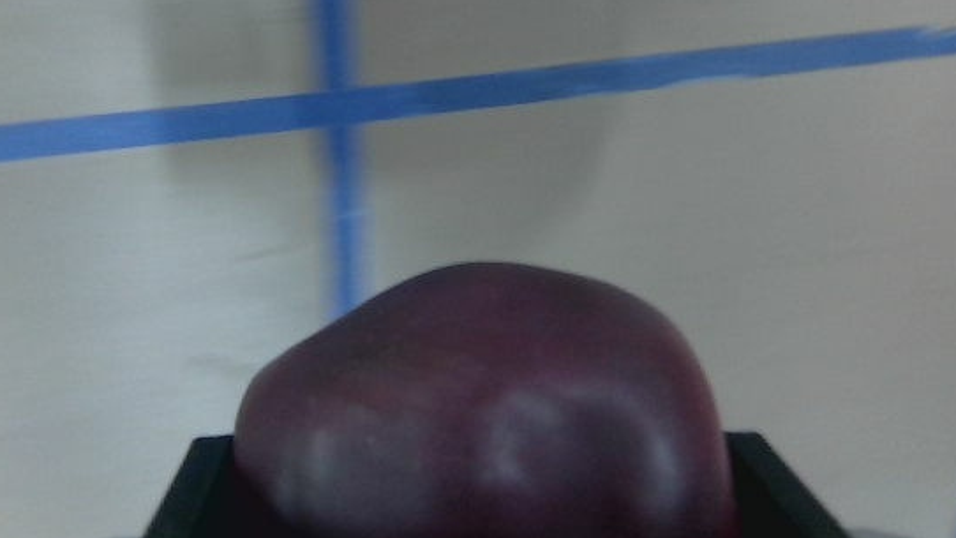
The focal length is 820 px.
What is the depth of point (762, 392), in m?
0.282
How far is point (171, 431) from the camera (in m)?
0.250
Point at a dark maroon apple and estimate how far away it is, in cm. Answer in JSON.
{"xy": [500, 422], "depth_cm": 12.4}
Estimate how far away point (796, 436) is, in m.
0.291
